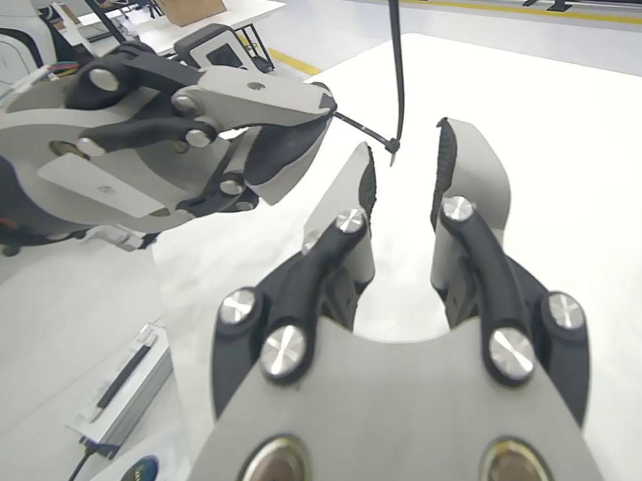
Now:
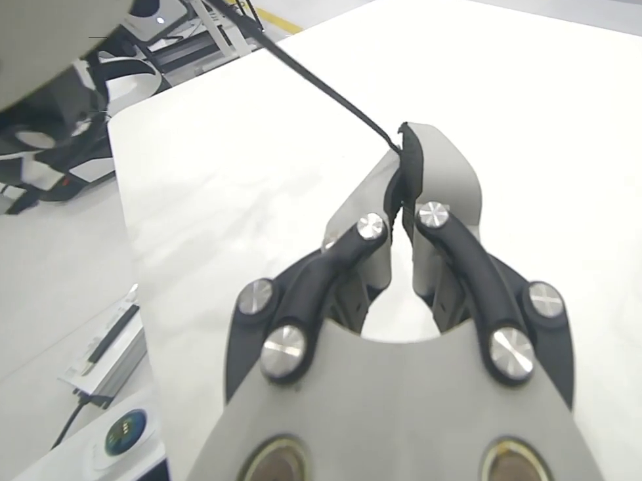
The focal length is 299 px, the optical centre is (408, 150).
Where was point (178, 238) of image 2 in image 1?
[204, 279]
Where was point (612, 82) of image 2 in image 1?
[600, 120]
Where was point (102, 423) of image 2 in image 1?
[112, 473]
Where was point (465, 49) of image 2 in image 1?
[463, 91]
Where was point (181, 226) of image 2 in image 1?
[206, 267]
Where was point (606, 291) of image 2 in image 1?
[600, 322]
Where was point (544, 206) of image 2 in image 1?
[540, 241]
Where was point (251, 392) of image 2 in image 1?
on the gripper
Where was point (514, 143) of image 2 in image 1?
[511, 181]
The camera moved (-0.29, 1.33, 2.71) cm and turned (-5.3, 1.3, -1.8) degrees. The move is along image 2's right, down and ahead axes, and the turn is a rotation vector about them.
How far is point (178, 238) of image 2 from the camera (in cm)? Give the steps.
Same point in image 1: (204, 279)
Lens distortion: too large to triangulate
Estimated depth ~ 25.7 cm
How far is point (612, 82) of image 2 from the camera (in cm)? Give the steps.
Same point in image 1: (600, 120)
Lens distortion: small
With the camera's turn undone = (600, 120) rotated by (5.3, -1.3, 1.8) degrees = (594, 98)
Disparity in x = 594 - 612 = -18 px
Pixels from centre = 594 - 408 = 186 px
Depth = (focal length * move right - pixels from centre * move ahead) / disparity = (299 * (-0.29) - 186 * 2.71) / (-18) = (-86.71 - 504.06) / (-18) = -590.77 / (-18) = 32.8 cm
